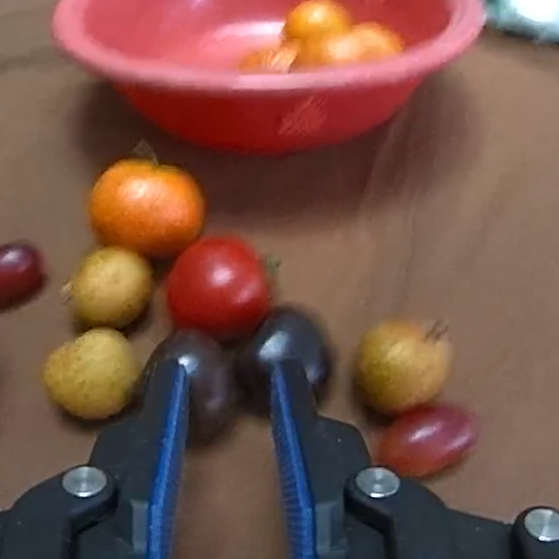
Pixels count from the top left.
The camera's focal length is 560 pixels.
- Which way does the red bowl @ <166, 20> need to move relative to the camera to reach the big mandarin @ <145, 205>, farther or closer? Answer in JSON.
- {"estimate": "closer"}
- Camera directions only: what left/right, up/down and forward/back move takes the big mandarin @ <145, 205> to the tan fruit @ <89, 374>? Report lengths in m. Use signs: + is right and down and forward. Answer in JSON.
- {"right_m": -0.011, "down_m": 0.048, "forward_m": -0.035}
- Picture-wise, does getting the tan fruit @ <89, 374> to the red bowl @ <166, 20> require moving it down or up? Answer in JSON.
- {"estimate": "up"}
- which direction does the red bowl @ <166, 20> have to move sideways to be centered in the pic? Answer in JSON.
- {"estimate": "right"}
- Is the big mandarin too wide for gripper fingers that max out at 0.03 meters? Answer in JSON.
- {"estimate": true}
